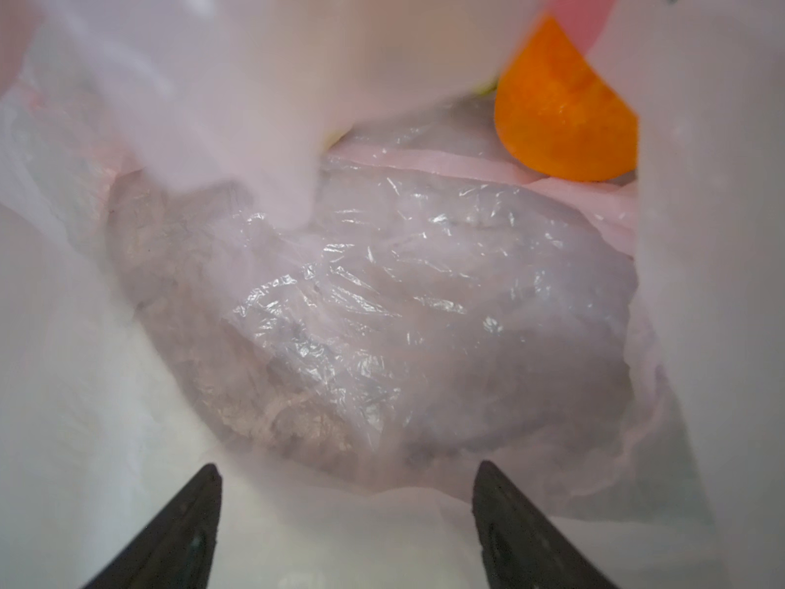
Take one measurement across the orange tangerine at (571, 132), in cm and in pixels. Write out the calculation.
True size ≈ 5.5 cm
Edges: (512, 61), (610, 179)
Apparent size = √((610 - 512)² + (179 - 61)²) = 153 px
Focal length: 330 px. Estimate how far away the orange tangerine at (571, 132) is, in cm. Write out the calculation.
Depth = focal length × true size / apparent size = 330 × 5.5 / 153 = 11.9 cm
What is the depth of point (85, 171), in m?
0.202
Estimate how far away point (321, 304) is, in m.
0.160
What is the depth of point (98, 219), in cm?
19.6
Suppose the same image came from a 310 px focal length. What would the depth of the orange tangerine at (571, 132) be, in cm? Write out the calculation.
Depth = focal length × true size / apparent size = 310 × 5.5 / 153 = 11.1 cm
